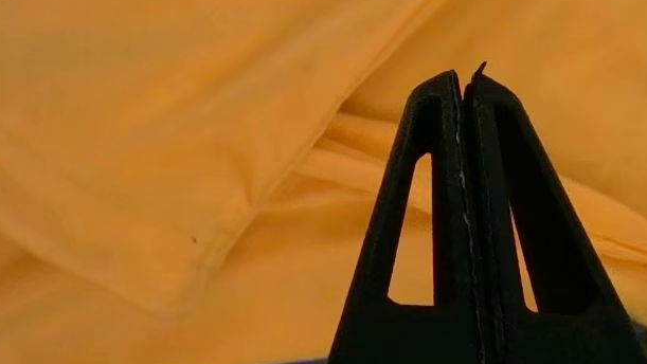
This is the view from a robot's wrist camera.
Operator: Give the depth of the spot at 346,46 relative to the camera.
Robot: About 8 in
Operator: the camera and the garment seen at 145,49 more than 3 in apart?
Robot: Yes
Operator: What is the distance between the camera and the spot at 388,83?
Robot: About 9 in
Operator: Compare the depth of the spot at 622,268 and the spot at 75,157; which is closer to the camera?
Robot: The spot at 75,157
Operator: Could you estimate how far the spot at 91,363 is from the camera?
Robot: About 8 in
